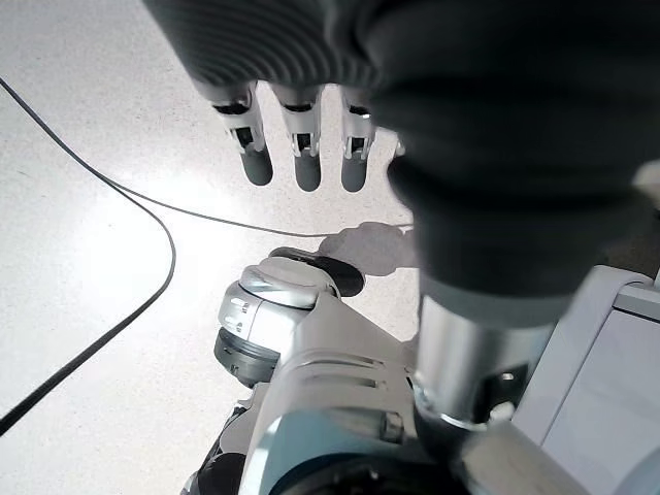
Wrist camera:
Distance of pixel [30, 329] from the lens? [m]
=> 0.602
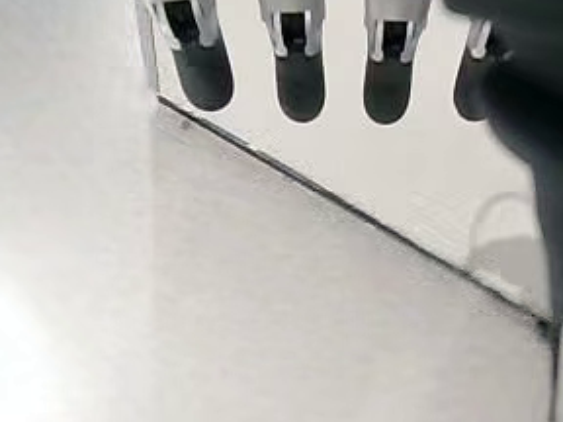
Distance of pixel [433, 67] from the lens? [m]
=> 0.460
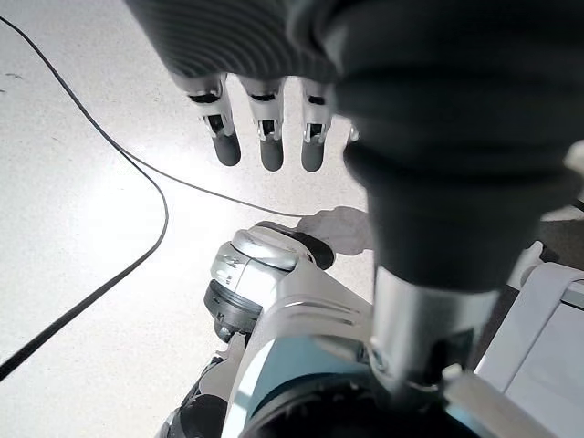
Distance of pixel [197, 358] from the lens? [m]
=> 0.624
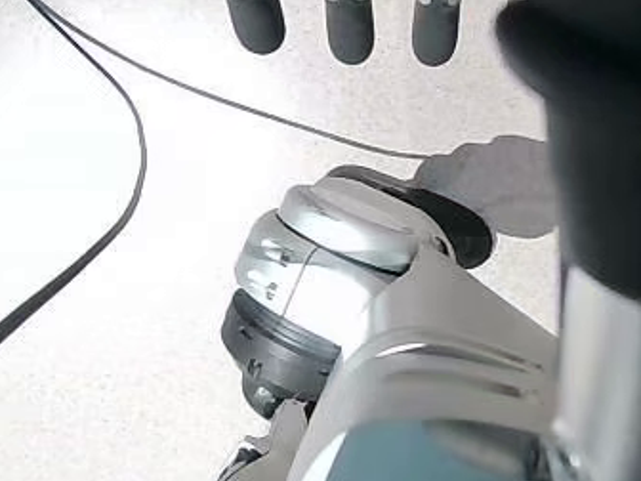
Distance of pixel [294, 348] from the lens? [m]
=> 0.272
